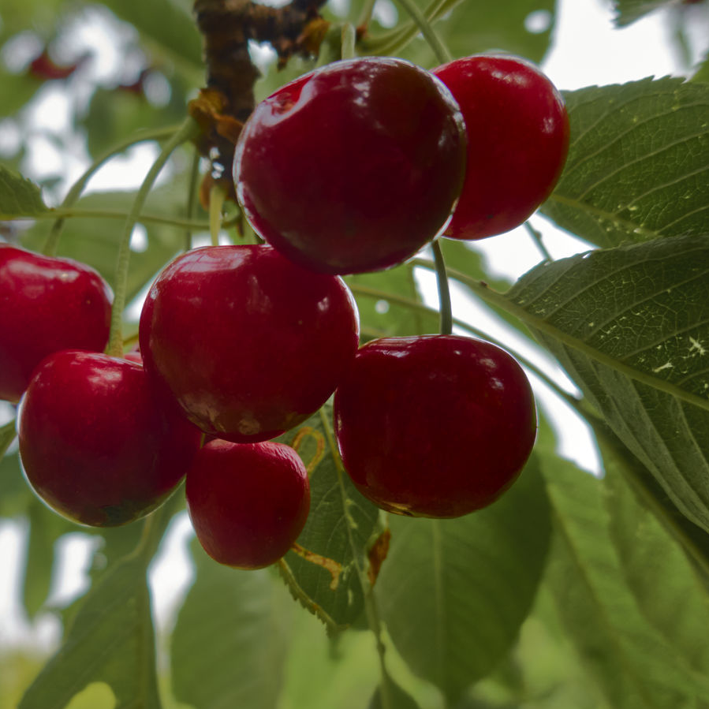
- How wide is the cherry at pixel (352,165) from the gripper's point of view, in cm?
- 2.3 centimetres
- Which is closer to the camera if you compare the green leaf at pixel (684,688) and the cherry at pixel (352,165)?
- The cherry
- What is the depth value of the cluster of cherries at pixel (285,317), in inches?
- 5.3 inches
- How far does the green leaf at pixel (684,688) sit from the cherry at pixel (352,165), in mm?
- 128 millimetres
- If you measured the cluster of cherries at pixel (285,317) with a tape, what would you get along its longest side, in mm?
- 69 millimetres
